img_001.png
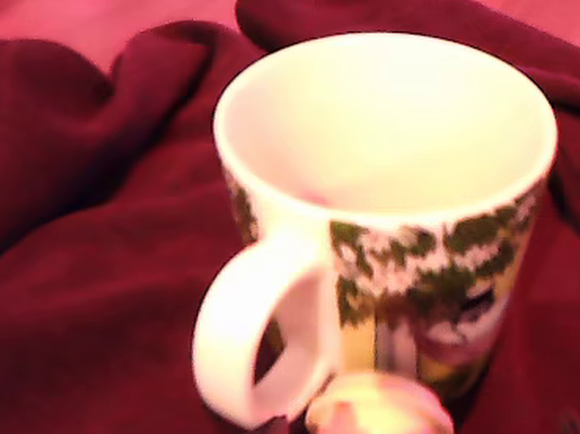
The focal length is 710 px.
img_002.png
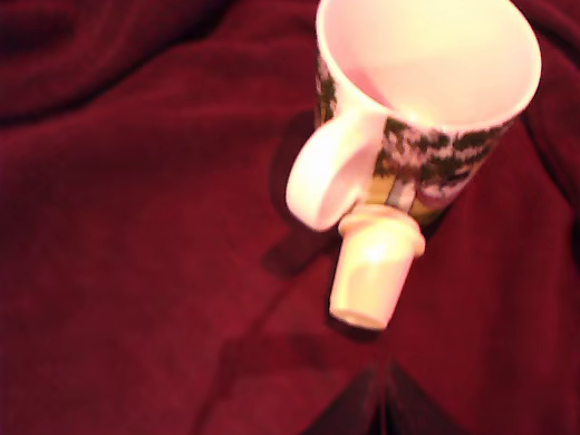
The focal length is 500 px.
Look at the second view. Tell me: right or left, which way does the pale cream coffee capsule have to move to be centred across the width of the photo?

left

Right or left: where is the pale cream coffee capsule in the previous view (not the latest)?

right

